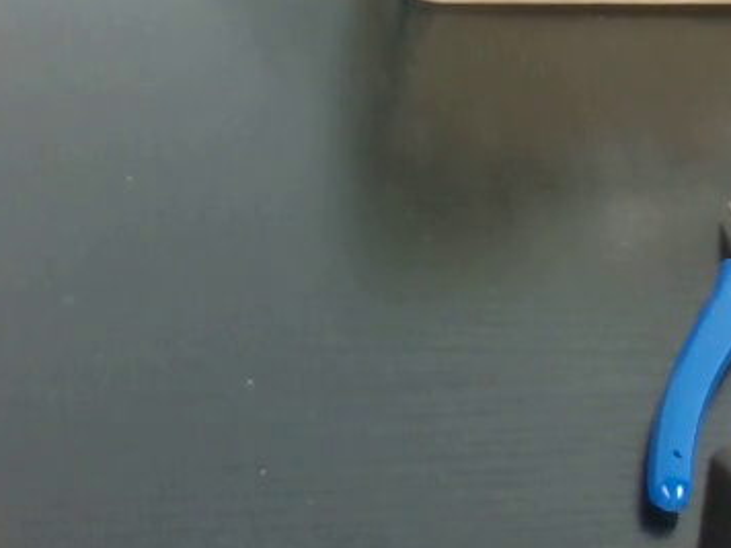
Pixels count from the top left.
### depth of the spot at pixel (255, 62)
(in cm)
43.6 centimeters.

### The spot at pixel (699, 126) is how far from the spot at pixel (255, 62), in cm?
15.3 centimeters.

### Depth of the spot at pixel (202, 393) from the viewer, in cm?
30.5 centimeters.

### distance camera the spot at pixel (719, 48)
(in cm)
46.2 centimeters.

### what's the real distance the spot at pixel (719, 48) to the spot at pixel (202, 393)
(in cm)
25.8 centimeters.

